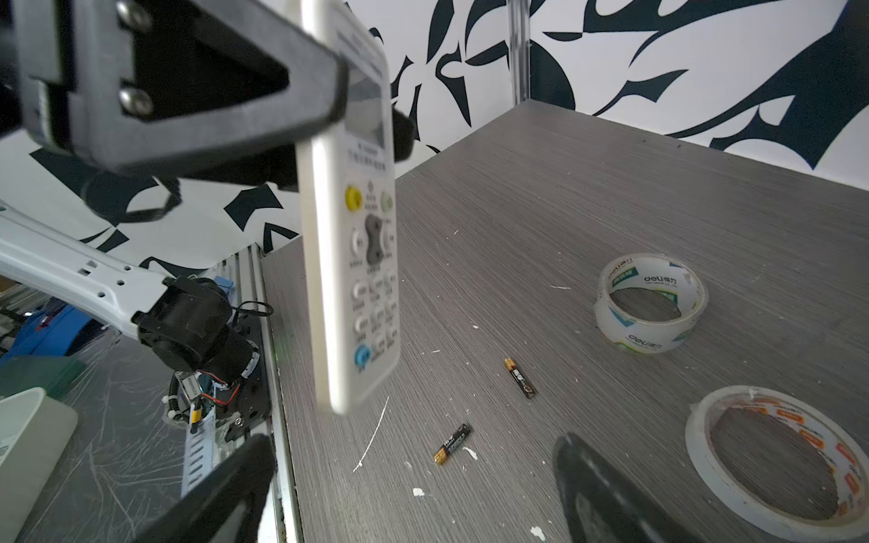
Input: Which edge should a side-to-side scan start from, right or left, if the white tape roll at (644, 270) is meant to come after the remote control?
Output: left
Input: Which way should I push the white tape roll to get it closer to the remote control: left or right, from the camera's view?
Output: left
Input: If a torch held at the camera lights two identical objects, which ends up lit more strongly, the white tape roll or the remote control?
Output: the remote control
